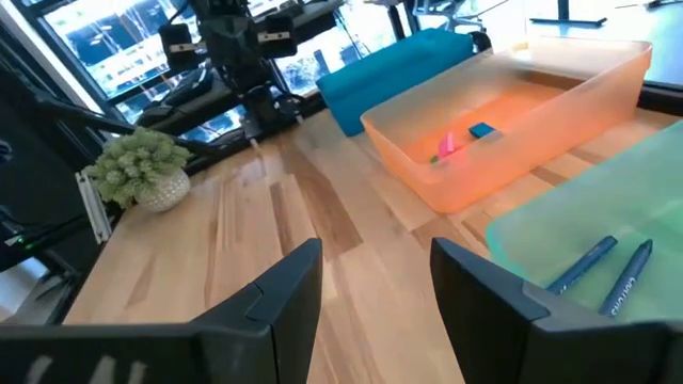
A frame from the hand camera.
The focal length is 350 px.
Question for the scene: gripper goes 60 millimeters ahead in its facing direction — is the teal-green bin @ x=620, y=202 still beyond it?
Yes.

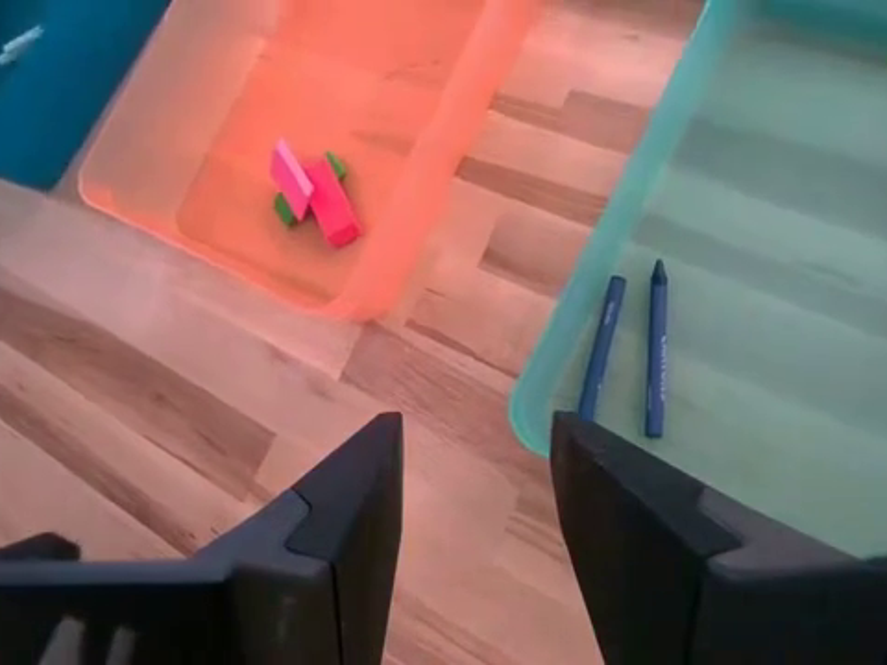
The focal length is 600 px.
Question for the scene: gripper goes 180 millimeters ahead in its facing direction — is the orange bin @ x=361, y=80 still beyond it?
Yes.

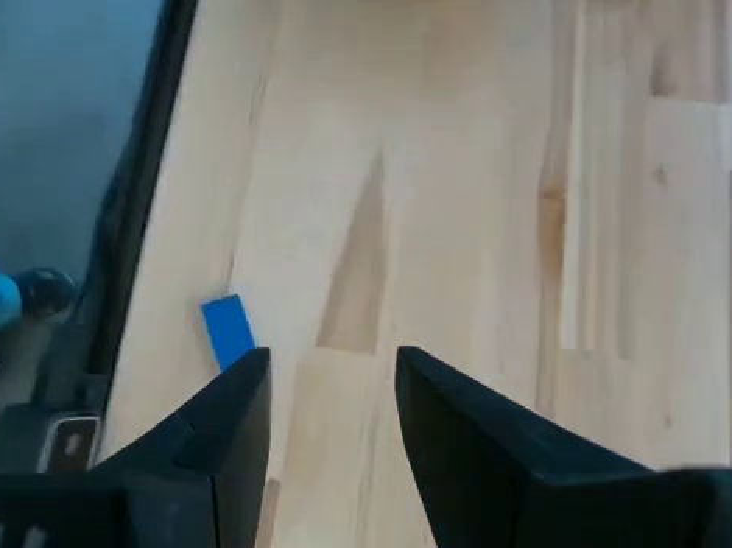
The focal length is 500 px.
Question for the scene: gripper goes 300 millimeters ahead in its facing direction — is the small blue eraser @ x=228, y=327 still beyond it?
No.

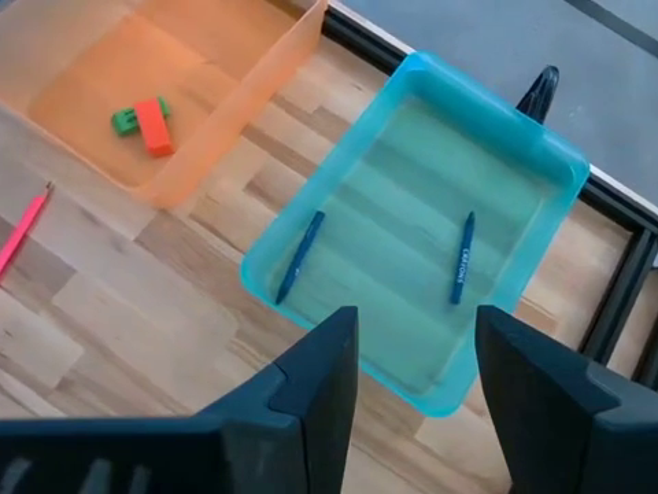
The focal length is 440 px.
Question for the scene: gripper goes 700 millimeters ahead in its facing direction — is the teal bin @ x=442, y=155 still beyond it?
No.

